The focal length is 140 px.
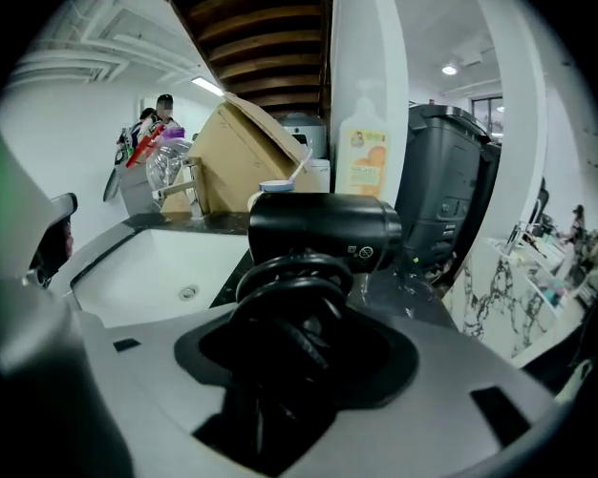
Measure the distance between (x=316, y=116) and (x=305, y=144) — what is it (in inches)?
13.33

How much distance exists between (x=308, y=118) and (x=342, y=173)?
125.3 centimetres

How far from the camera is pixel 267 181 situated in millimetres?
313

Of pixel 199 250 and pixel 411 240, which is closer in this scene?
pixel 199 250

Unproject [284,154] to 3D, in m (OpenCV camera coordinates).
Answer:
(-0.041, -0.237, 0.363)

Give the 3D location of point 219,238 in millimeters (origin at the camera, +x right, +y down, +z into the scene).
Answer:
(-175, -1, 292)

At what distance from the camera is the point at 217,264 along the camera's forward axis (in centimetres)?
21.5

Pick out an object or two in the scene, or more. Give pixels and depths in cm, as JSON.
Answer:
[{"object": "black hair dryer", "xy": [321, 226], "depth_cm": 11.5}]

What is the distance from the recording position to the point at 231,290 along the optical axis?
0.166 metres

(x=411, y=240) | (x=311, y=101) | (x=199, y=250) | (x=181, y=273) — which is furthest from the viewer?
(x=311, y=101)

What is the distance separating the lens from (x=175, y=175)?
0.498m

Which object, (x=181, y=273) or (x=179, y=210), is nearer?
(x=181, y=273)

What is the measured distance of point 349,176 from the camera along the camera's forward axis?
0.817 ft

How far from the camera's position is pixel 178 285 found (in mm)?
171

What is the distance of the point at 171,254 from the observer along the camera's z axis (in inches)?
9.34

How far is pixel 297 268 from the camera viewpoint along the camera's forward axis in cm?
8.9

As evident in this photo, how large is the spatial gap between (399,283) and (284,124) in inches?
57.34

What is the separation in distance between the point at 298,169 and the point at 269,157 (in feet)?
0.253
